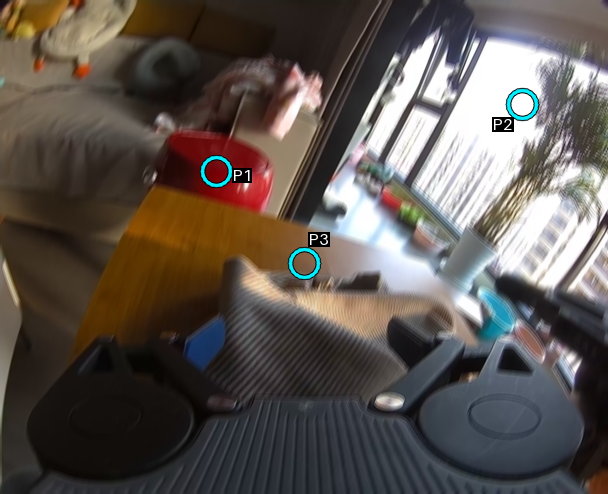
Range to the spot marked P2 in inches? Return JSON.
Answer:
{"result_in": 66.1}
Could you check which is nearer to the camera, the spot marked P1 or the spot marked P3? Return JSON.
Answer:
{"result": "spot marked P3"}
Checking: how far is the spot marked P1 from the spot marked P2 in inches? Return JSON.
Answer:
{"result_in": 104.1}
